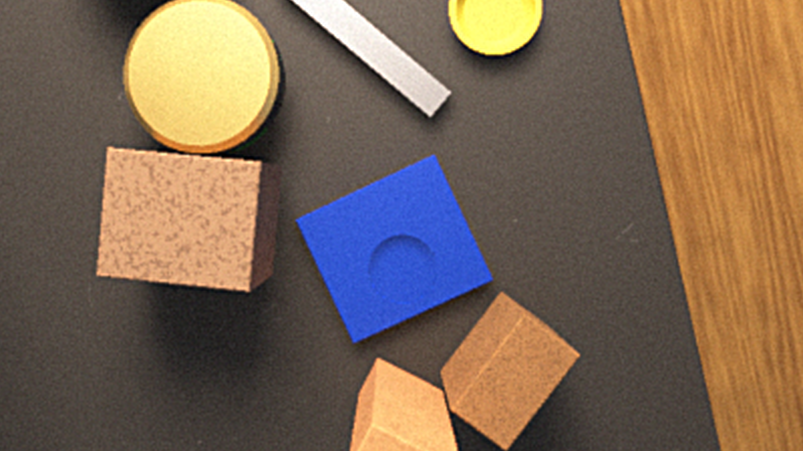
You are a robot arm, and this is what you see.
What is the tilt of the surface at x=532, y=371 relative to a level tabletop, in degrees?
approx. 0 deg

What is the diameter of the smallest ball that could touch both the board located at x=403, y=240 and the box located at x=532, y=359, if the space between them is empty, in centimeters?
approx. 0.9 cm

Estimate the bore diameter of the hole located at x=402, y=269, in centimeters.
approx. 3.9 cm

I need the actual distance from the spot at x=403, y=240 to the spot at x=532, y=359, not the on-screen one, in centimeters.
approx. 10.4 cm

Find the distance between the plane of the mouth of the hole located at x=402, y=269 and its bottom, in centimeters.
approx. 0.3 cm

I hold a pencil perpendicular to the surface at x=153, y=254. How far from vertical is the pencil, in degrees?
approx. 0 deg

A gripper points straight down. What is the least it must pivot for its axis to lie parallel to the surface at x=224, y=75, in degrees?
approx. 90 deg

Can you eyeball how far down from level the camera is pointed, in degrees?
approx. 87 deg

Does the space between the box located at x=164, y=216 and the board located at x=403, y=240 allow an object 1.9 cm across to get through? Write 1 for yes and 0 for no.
0

